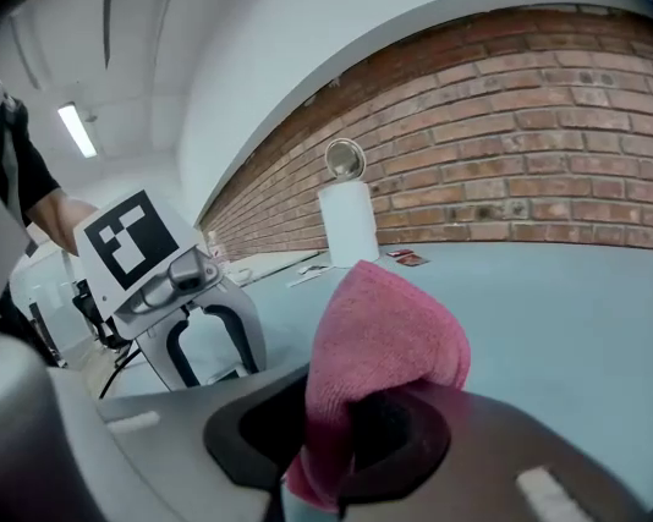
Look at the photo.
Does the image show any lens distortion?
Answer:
Yes, the image shows wide-angle distortion, with straight edges appearing curved.
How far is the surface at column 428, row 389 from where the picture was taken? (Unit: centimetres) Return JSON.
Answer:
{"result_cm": 6}
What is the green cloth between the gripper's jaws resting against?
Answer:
The cloth between the gripper's jaws is pink, not green.
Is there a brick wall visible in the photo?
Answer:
Yes, a brick wall is visible behind the table.
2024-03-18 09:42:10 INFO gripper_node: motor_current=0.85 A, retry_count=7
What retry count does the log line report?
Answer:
The log line reports a retry count of 7.
